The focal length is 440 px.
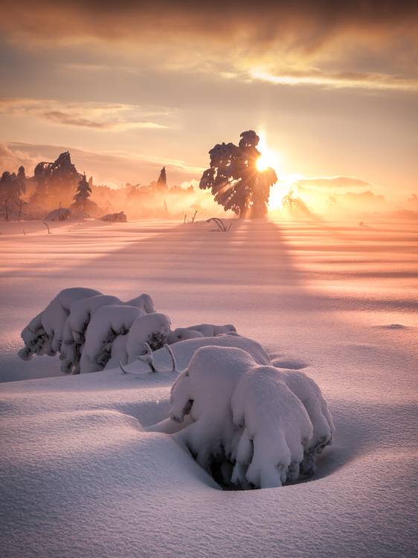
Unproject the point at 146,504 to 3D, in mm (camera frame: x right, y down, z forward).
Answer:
(-214, 767, 1482)

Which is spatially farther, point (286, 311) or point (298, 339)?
point (286, 311)

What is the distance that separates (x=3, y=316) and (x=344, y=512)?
4.99 metres

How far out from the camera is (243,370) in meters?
2.00

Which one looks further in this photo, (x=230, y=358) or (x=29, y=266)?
(x=29, y=266)

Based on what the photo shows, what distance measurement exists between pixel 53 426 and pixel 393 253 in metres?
12.6

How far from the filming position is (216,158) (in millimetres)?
35312

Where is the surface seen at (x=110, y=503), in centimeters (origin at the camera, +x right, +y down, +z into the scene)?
(-33, 75, 147)

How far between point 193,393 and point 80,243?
15249mm

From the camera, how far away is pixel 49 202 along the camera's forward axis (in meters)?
55.7

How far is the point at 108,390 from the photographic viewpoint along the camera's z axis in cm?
276

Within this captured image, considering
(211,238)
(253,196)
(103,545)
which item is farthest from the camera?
(253,196)

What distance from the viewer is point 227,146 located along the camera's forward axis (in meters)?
35.3

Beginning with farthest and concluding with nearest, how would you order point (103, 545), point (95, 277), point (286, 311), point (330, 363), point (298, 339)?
point (95, 277) → point (286, 311) → point (298, 339) → point (330, 363) → point (103, 545)

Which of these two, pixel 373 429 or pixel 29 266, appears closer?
pixel 373 429

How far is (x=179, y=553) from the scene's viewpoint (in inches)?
49.2

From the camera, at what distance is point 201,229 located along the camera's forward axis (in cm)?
2466

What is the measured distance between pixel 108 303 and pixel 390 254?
420 inches

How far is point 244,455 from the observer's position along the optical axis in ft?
5.85

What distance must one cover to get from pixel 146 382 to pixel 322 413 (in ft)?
4.24

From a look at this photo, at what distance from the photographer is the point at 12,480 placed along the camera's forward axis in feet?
5.02

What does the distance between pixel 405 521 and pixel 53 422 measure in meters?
1.53

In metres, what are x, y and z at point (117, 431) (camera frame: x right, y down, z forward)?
(-0.43, 0.71, 2.03)
